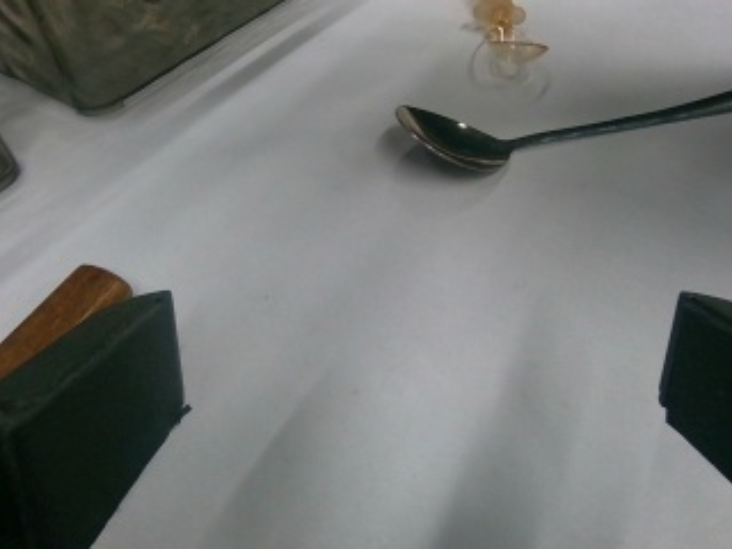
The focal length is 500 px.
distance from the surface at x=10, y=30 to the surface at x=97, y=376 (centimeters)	17.3
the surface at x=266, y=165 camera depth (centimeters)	18.3
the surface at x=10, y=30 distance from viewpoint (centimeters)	17.7
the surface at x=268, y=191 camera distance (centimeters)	17.6
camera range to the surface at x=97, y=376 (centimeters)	6.7
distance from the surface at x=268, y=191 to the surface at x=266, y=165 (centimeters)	1.3
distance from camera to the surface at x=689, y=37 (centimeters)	27.2
